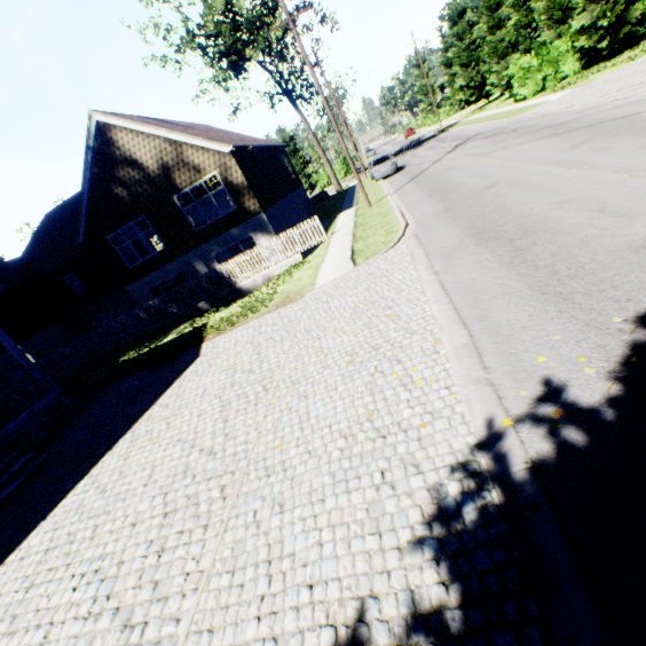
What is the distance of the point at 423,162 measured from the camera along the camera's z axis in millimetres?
27635

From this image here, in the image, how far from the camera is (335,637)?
2.71m

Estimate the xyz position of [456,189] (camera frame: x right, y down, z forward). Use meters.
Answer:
(5.21, -5.17, 14.43)

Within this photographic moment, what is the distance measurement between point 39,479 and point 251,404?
6.28 metres

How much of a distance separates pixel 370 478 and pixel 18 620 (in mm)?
5135

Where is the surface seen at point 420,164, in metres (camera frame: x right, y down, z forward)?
(7.15, -11.49, 27.11)

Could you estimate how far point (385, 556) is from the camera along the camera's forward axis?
309 cm

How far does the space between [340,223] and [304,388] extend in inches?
606

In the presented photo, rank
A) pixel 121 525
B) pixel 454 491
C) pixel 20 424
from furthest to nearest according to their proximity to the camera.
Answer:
1. pixel 20 424
2. pixel 121 525
3. pixel 454 491

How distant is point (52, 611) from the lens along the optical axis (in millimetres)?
4601

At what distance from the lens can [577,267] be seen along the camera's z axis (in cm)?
562

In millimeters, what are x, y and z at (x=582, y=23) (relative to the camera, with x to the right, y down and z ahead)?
(17707, -20362, 25609)

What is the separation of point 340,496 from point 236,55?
4195 cm

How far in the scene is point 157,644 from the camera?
3.47 metres

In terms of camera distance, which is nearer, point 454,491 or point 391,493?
point 454,491

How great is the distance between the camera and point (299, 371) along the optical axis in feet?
23.3

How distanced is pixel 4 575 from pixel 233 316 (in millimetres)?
9050

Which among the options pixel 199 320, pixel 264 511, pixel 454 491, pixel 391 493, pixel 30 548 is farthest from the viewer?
pixel 199 320

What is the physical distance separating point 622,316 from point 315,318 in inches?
246

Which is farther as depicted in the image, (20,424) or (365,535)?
(20,424)

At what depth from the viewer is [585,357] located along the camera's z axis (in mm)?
3953

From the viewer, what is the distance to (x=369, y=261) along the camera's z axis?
11175mm

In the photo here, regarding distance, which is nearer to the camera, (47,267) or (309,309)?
(309,309)
